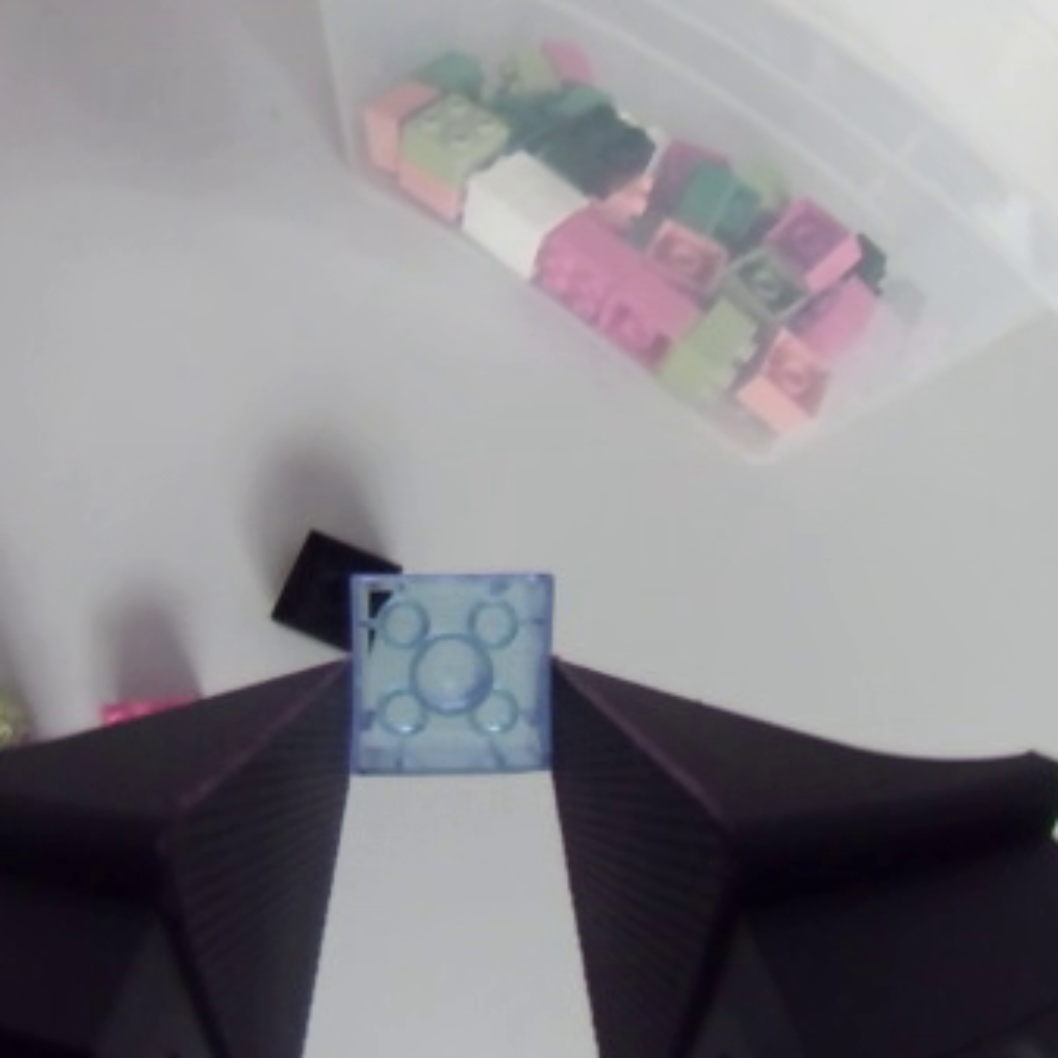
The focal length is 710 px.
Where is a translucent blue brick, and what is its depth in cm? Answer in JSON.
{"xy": [450, 631], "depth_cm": 10.1}
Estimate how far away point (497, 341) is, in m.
0.278
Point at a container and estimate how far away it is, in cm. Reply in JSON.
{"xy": [869, 88], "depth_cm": 11.0}
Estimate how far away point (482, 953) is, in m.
0.198
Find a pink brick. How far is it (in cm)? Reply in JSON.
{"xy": [813, 241], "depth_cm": 16.5}
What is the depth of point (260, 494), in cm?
24.4
